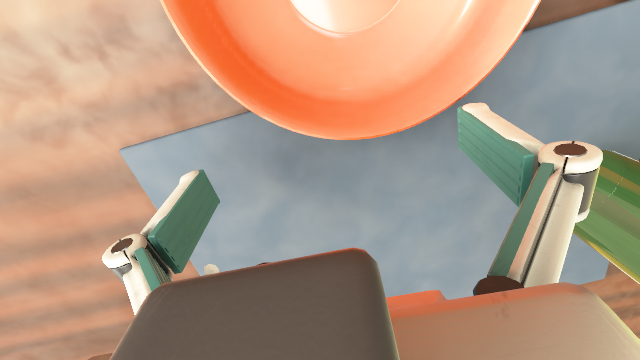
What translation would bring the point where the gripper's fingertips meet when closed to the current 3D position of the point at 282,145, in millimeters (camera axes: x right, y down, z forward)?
(-32, -13, 49)

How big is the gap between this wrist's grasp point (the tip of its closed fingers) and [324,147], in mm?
54

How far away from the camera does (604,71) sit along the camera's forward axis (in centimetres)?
21.5

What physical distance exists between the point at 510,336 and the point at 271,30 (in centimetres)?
18.4

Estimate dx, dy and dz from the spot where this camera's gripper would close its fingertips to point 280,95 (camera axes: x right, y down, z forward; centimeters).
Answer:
(-2.8, -3.8, 0.6)

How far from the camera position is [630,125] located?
237 mm

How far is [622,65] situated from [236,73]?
26.8 cm

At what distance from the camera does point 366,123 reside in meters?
0.179

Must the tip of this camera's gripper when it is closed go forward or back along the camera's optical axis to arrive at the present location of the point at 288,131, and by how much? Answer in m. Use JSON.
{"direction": "forward", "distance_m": 0.045}

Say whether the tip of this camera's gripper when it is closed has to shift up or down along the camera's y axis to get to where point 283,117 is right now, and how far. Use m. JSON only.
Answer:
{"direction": "up", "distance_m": 0.022}

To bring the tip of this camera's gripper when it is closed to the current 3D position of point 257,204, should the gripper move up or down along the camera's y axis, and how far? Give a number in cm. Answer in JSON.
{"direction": "down", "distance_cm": 3.3}

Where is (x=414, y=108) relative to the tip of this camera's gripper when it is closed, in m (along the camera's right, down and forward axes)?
(0.052, -0.030, 0.005)

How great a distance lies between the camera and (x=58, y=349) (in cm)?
31.5

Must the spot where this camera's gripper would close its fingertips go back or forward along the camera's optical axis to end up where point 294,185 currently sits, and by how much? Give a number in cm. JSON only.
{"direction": "forward", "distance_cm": 6.6}

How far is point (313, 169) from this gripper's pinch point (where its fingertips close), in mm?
62

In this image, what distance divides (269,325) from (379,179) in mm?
219

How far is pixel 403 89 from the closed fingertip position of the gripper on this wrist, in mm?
67

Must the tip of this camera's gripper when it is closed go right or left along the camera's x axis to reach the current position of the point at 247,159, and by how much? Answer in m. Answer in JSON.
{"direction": "left", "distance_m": 0.059}

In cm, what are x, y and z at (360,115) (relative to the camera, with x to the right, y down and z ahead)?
(2.5, -4.0, 18.3)

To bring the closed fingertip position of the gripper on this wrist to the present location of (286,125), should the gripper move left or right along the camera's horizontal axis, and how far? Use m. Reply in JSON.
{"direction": "left", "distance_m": 0.023}
